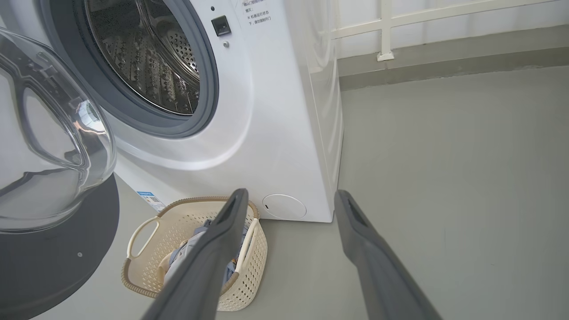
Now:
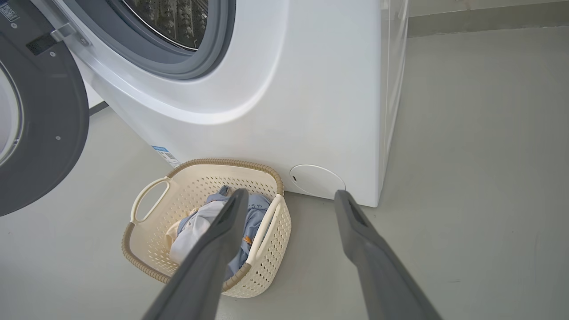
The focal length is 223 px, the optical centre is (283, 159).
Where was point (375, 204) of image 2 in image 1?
[330, 220]
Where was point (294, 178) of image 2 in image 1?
[266, 206]
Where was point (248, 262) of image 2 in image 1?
[236, 271]
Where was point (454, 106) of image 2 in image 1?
[382, 141]
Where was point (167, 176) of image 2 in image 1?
[157, 215]
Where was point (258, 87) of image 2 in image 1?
[235, 141]
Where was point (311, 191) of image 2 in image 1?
[281, 216]
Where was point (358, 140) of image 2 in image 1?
[308, 172]
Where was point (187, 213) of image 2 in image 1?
[177, 246]
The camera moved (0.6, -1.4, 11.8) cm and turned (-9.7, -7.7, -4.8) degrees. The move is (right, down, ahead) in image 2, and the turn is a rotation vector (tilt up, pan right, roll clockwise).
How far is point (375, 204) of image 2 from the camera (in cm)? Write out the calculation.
Match in image 1: (330, 220)
Lens distortion: small
With the camera's turn undone = (330, 220) rotated by (9.7, 7.7, 4.8) degrees = (356, 187)
Shift in x = 356 - 375 = -19 px
Pixels from centre = 356 - 283 = 73 px
Depth = (focal length * move right - pixels from centre * move ahead) / shift = (223 * 0.6 - 73 * 11.8) / (-19) = (133.8 - 861.4) / (-19) = -727.6 / (-19) = 38.3 cm
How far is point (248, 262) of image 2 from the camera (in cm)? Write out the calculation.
Match in image 1: (236, 271)
Lens distortion: small
With the camera's turn undone = (236, 271) rotated by (9.7, 7.7, 4.8) degrees = (262, 223)
Shift in y = 223 - 262 = -39 px
Pixels from centre = 223 - 159 = 64 px
Depth = (focal length * move down - pixels from centre * move ahead) / shift = (223 * (-1.4) - 64 * 11.8) / (-39) = (-312.2 - 755.2) / (-39) = -1067.4 / (-39) = 27.4 cm
